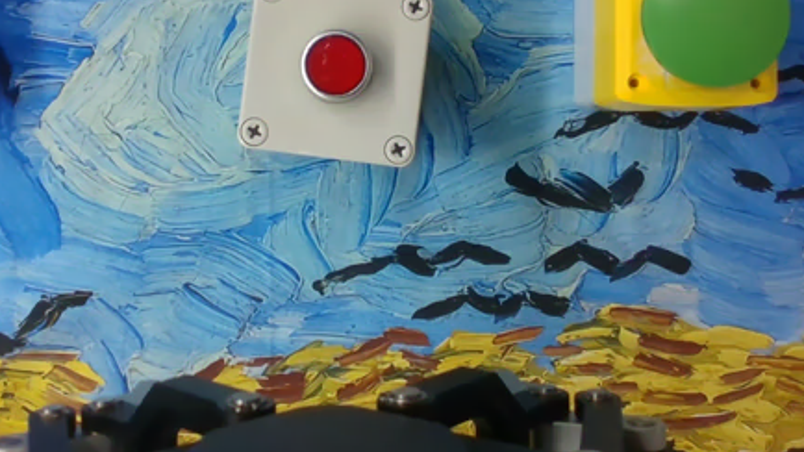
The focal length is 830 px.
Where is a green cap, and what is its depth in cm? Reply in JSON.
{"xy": [716, 13], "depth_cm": 34.3}
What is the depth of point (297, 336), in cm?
42.5
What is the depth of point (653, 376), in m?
0.426
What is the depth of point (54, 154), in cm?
42.3
